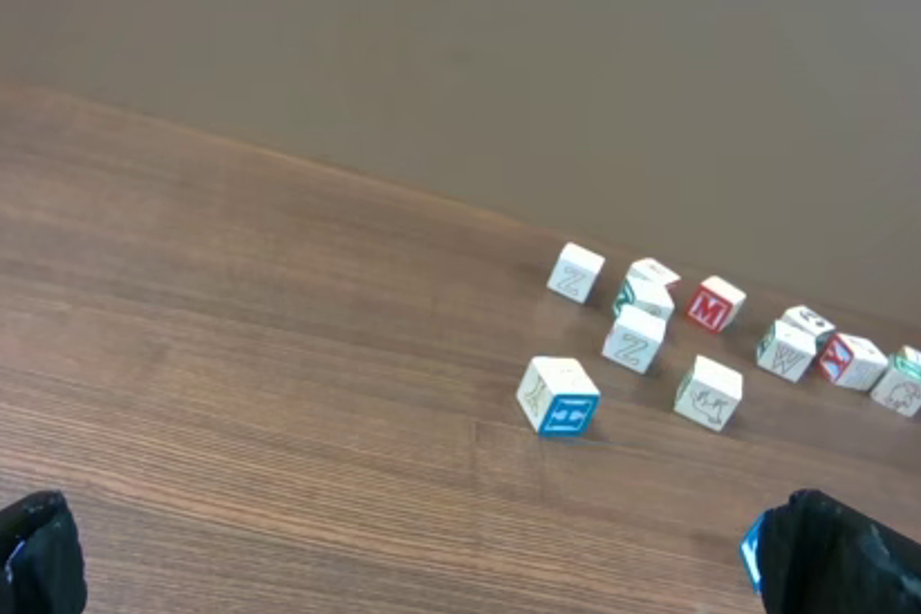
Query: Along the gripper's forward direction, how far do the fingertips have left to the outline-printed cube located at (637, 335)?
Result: 33.3 centimeters.
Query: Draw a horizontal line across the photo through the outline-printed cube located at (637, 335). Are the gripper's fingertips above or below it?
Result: Below.
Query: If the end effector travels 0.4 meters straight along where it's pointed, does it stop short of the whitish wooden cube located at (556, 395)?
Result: No.
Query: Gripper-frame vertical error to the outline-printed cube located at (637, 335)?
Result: Down by 17.0 centimeters.
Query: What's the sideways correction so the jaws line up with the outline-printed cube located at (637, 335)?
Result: Right by 13.1 centimeters.
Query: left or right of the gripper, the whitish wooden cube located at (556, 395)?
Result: Right.
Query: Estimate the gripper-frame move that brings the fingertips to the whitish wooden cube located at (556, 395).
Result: Right by 6.5 centimeters, down by 15.5 centimeters and forward by 24.5 centimeters.
